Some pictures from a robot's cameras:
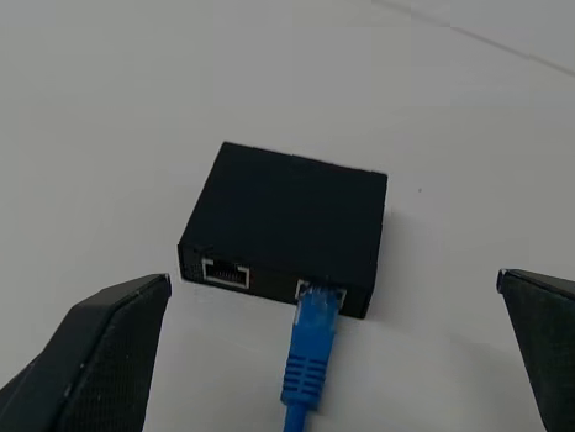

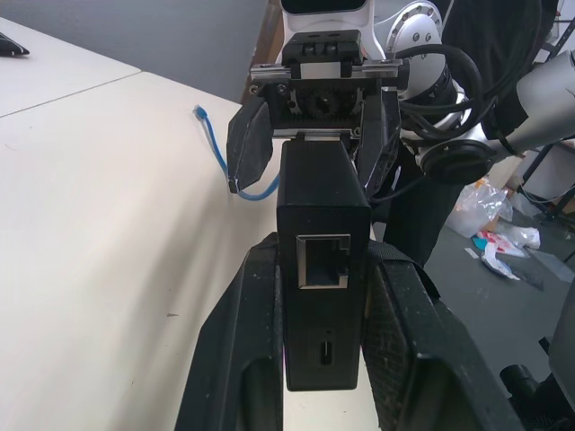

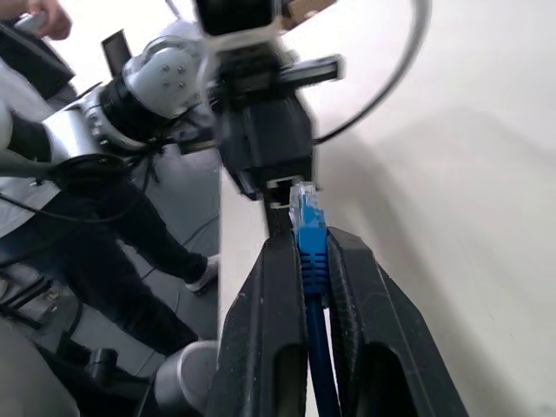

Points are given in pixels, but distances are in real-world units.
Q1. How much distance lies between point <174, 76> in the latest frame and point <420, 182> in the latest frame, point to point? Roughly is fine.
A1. Approximately 20 centimeters

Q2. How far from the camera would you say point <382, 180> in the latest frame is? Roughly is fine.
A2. Approximately 28 centimeters

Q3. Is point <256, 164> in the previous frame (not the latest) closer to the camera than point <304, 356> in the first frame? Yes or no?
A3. No

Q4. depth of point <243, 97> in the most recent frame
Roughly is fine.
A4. Approximately 18 centimeters

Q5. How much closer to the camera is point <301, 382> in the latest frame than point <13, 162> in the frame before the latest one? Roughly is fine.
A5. 23 centimeters

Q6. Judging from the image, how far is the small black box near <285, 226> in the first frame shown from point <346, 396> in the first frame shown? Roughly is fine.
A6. Approximately 5 centimeters

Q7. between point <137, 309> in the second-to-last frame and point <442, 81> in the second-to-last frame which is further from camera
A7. Point <442, 81> in the second-to-last frame

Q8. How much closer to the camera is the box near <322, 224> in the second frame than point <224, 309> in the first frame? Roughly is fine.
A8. 8 centimeters

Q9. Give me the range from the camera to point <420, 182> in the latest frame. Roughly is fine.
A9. Approximately 26 centimeters

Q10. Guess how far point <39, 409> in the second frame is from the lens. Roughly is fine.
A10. Approximately 15 centimeters

